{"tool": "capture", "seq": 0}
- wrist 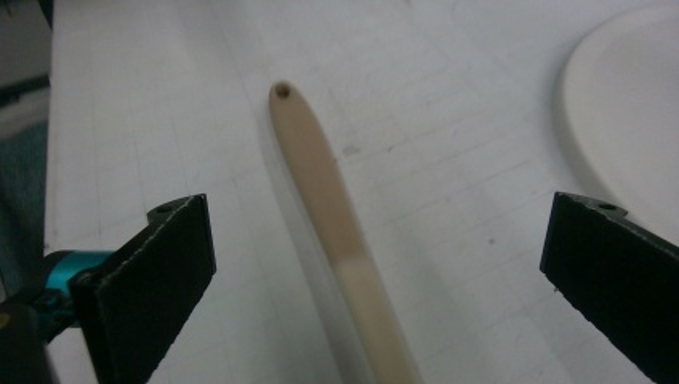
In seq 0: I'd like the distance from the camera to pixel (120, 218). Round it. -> 18cm
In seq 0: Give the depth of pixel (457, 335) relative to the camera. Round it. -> 14cm
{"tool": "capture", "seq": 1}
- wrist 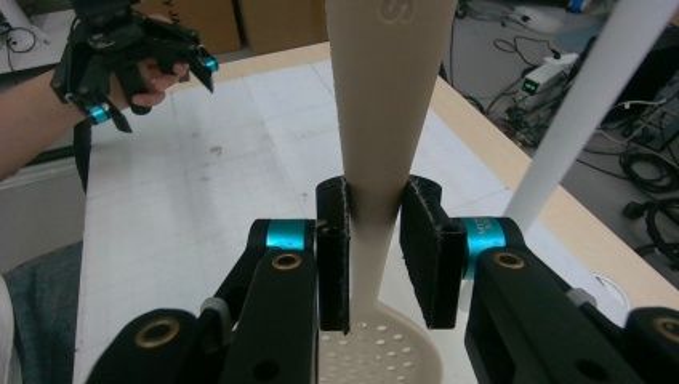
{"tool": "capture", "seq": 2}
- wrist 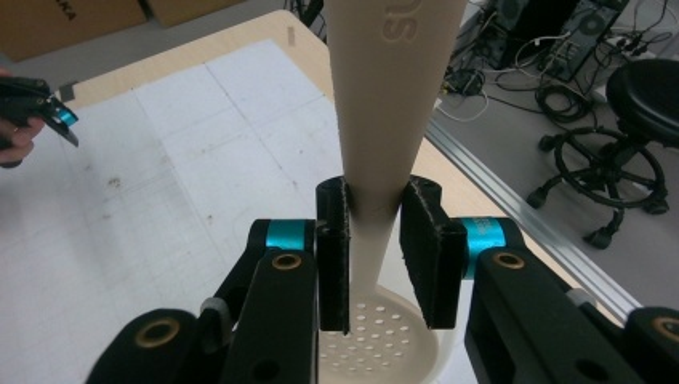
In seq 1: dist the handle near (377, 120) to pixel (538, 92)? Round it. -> 174cm
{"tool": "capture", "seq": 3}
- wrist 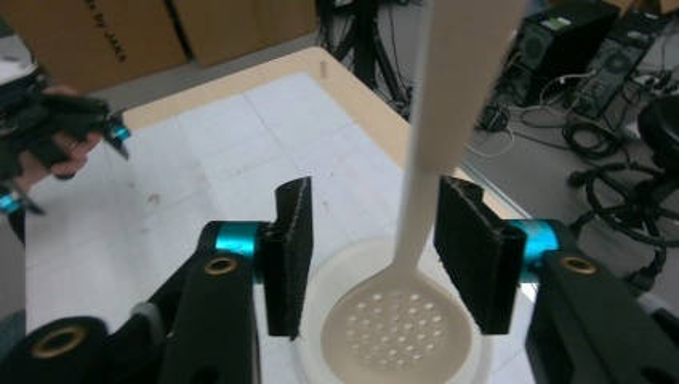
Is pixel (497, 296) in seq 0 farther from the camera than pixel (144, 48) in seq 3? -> Nope
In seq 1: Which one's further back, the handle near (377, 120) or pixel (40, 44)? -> Pixel (40, 44)
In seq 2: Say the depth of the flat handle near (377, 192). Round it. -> 9cm
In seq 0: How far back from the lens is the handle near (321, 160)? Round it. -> 17cm
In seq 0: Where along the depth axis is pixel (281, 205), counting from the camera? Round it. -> 18cm
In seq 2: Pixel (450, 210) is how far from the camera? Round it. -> 46cm
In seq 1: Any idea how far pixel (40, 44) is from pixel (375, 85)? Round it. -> 244cm
